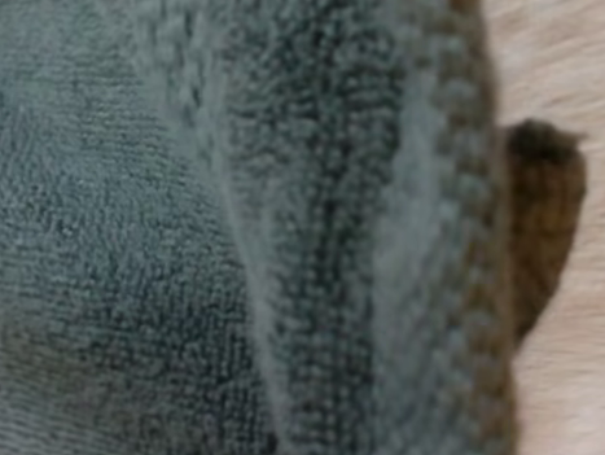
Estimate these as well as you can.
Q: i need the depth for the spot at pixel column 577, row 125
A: 20.7 cm
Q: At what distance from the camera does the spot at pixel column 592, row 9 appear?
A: 20.1 cm
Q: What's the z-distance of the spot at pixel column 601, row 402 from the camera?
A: 22.4 cm
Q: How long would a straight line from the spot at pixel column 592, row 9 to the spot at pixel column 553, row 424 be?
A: 11.4 cm
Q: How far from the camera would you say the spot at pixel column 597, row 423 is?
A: 22.5 cm
